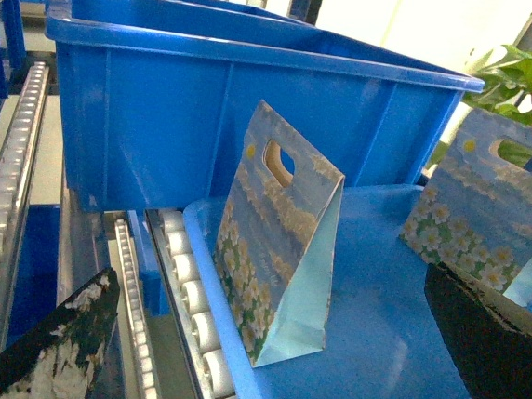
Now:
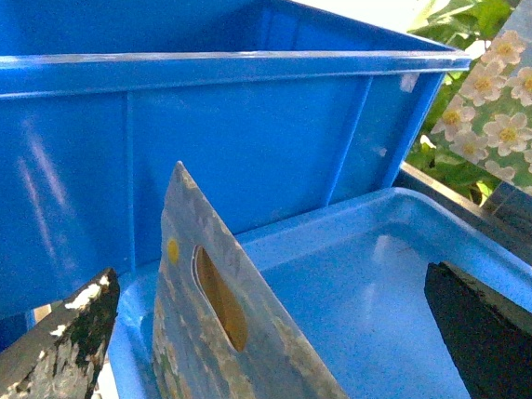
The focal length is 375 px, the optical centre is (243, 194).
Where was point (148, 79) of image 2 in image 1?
[246, 57]
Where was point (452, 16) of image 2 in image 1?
[499, 68]
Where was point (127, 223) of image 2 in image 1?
[211, 159]
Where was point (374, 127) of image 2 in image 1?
[399, 128]
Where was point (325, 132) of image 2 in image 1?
[358, 123]
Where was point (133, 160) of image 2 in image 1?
[225, 111]
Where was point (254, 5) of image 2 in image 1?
[317, 37]
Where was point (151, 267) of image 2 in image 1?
[219, 198]
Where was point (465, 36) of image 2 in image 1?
[510, 87]
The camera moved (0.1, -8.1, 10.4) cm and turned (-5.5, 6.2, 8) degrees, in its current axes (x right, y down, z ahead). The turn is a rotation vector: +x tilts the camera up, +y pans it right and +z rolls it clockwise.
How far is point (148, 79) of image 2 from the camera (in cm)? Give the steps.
In image 1: (246, 57)
Lens distortion: small
Without the rotation = (246, 57) rotated by (5.5, -6.2, -8) degrees = (182, 17)
Disparity in y = 17 - 79 = -62 px
Pixels from centre = 17 - 194 = -177 px
Depth = (focal length * move down - pixels from centre * move ahead) / disparity = (375 * (-8.1) - (-177) * 10.4) / (-62) = (-3037.5 - (-1840.8)) / (-62) = -1196.7 / (-62) = 19.3 cm
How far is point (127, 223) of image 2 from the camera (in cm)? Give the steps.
In image 1: (211, 159)
Lens distortion: small
Without the rotation = (211, 159) rotated by (5.5, -6.2, -8) degrees = (162, 129)
Disparity in y = 129 - 223 = -94 px
Pixels from centre = 129 - 194 = -65 px
Depth = (focal length * move down - pixels from centre * move ahead) / disparity = (375 * (-8.1) - (-65) * 10.4) / (-94) = (-3037.5 - (-676)) / (-94) = -2361.5 / (-94) = 25.1 cm
